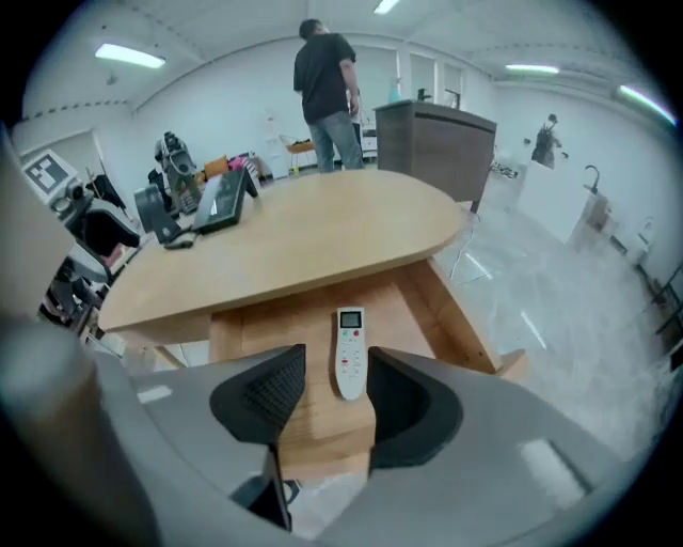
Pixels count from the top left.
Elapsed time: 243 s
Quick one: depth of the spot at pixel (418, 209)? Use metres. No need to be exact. 0.26
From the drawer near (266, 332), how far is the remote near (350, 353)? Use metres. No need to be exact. 0.15
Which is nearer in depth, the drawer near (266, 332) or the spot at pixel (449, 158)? drawer near (266, 332)
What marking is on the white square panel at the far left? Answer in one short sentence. It has a black-and-white blocky square marker pattern.
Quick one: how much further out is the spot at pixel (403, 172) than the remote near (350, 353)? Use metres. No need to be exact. 0.65
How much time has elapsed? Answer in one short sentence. The elapsed time is 243 seconds.
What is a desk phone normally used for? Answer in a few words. Making and receiving calls.
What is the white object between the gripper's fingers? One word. Remote
